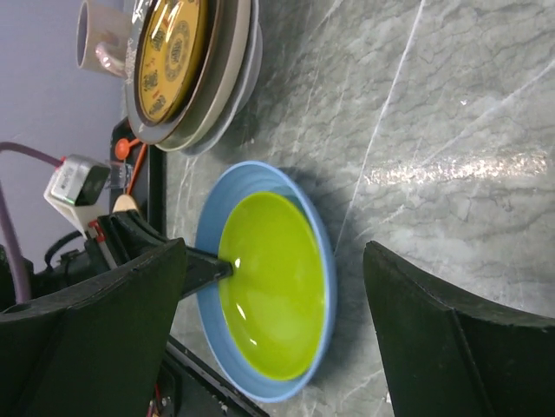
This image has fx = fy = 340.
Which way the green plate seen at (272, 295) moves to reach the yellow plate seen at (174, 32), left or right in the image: left.
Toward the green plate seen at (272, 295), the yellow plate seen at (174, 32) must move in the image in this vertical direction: down.
